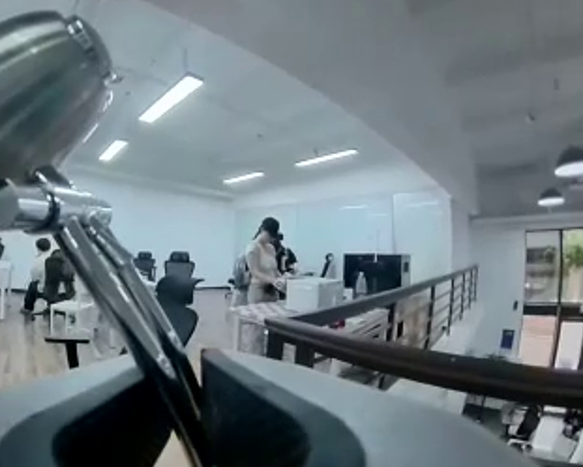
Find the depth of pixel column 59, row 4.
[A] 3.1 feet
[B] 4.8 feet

[B] 4.8 feet

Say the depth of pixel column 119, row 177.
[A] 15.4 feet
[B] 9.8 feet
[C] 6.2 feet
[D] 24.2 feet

[A] 15.4 feet

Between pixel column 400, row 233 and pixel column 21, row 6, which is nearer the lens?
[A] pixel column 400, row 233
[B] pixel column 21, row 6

[B] pixel column 21, row 6

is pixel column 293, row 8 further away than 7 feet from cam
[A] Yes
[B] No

[B] No

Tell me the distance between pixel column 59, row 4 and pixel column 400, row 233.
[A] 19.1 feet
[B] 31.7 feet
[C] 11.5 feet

[A] 19.1 feet

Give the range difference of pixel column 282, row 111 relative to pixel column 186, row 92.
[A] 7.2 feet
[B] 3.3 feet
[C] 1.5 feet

[A] 7.2 feet

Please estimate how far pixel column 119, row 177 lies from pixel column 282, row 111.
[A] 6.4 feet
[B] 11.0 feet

[B] 11.0 feet

